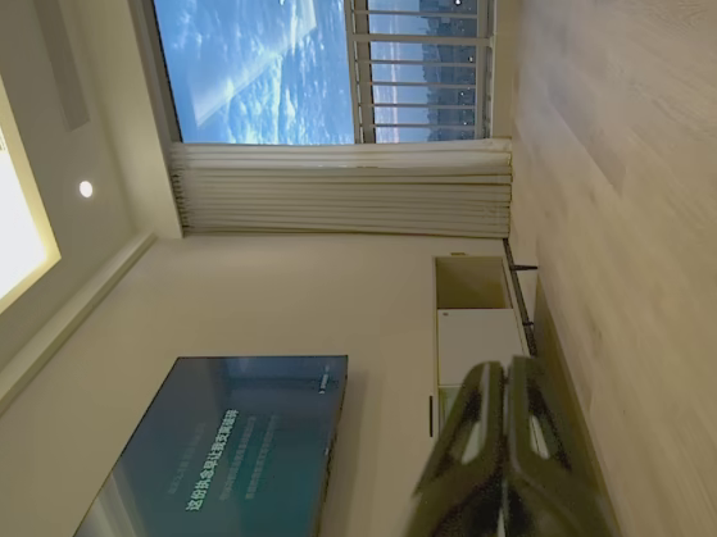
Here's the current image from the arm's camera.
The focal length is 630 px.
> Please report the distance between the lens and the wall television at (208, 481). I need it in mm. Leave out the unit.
2222
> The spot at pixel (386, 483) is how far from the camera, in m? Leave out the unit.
2.183
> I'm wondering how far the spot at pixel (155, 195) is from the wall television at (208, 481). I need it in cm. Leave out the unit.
239.3
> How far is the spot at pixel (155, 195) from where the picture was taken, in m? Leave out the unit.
4.200
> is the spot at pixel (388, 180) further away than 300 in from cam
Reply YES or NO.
NO.
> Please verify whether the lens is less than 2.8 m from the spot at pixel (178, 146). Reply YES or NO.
NO.
